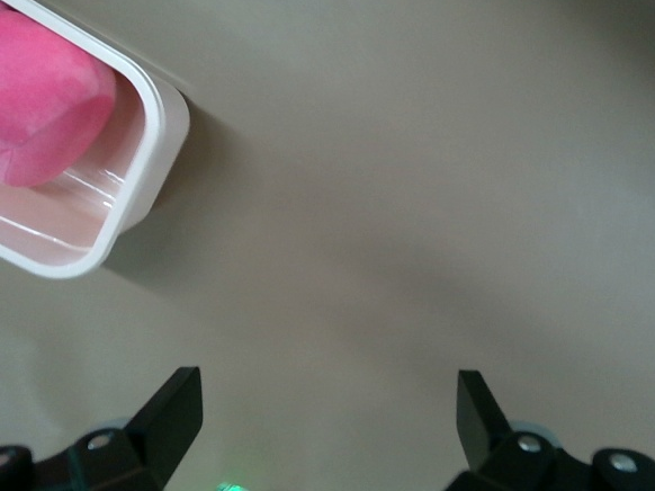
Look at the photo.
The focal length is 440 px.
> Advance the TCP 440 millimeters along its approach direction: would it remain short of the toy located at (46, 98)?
Nope
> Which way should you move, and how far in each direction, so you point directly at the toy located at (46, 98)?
Adjust 303 millimeters to the left and 151 millimeters up.
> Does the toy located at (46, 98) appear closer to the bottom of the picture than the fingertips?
Nope.
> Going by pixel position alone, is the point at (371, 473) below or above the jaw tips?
In the shot, the point at (371, 473) is below the jaw tips.
